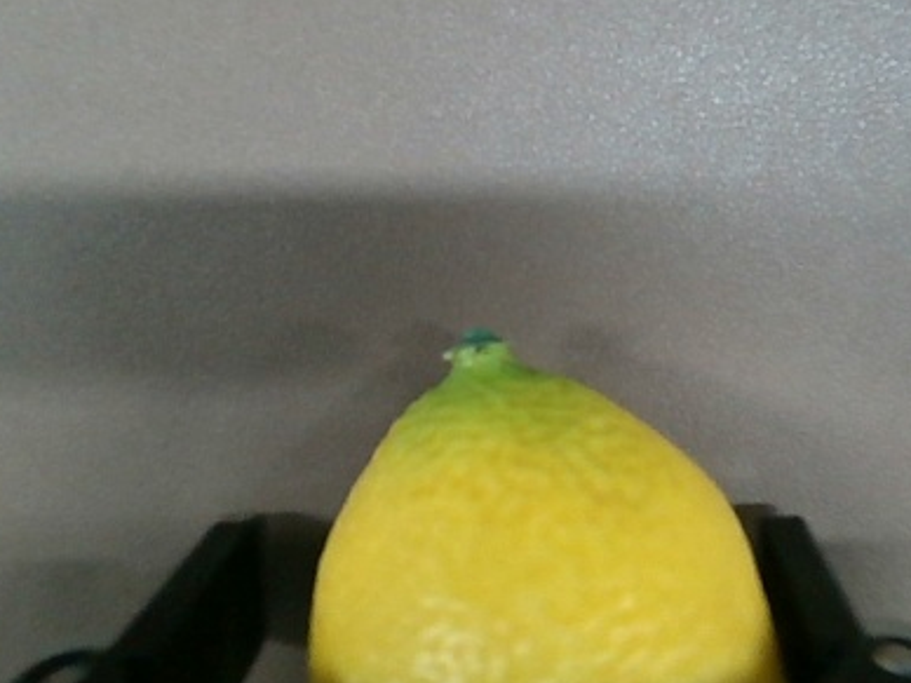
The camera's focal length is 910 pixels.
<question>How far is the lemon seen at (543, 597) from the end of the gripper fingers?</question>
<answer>Something like 6.9 centimeters.</answer>
